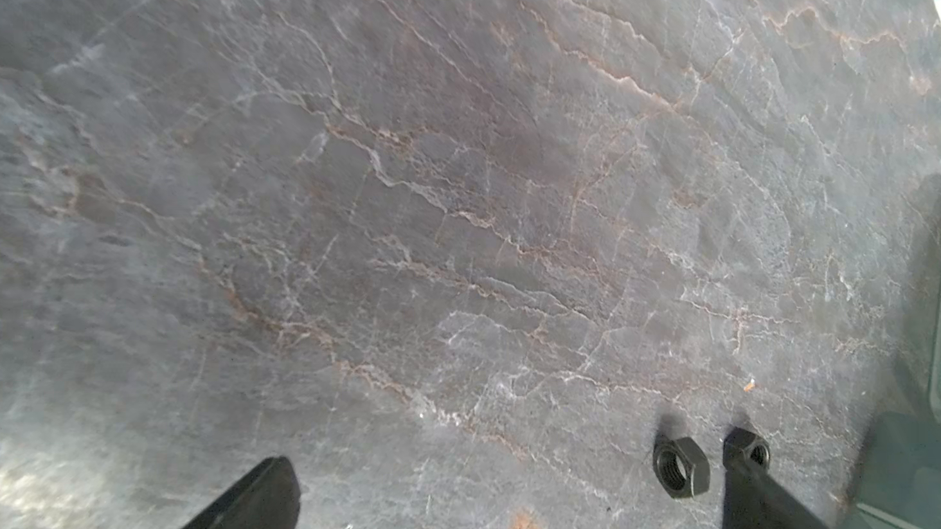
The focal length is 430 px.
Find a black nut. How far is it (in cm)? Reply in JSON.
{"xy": [682, 465], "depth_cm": 19.1}
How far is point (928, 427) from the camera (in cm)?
26.0
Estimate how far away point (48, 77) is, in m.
0.103
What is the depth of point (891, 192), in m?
0.300
